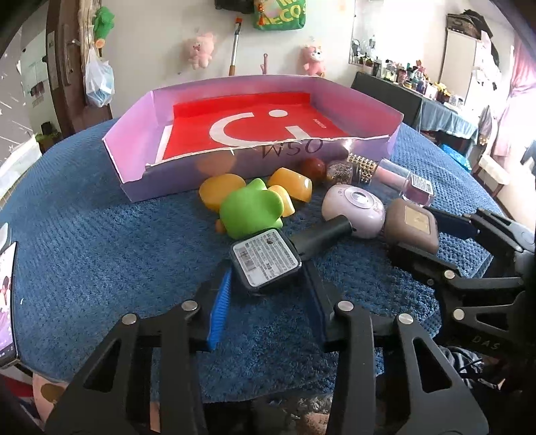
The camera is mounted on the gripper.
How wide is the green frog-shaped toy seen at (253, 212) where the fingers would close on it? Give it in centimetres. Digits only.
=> 4.1
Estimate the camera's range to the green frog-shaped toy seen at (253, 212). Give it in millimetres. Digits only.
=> 126
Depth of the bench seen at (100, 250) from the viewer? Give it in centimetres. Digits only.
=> 12.9
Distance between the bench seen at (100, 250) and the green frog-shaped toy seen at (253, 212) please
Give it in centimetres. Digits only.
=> 13.4
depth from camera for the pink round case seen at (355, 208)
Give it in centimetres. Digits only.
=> 14.0
